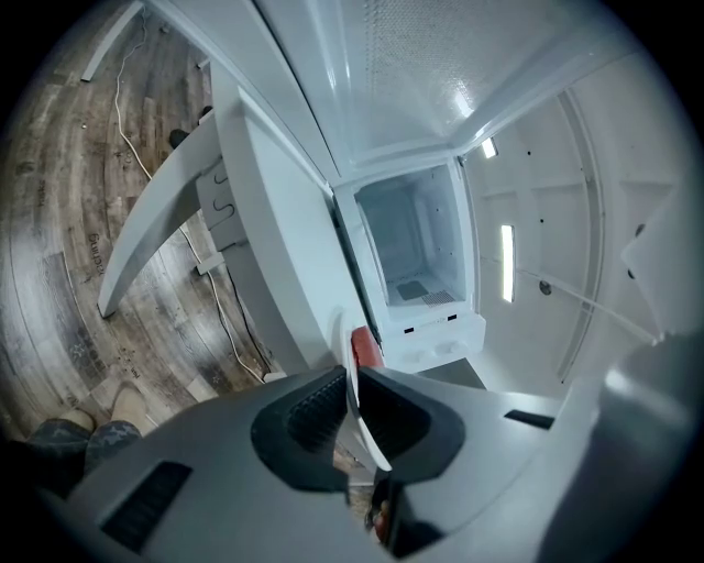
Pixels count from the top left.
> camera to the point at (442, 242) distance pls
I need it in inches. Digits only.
15.7
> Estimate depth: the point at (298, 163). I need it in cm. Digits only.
14.8
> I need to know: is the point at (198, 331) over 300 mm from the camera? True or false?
true
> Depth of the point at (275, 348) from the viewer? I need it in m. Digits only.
0.137
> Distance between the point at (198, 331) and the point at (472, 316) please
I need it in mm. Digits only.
1012
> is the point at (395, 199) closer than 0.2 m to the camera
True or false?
false
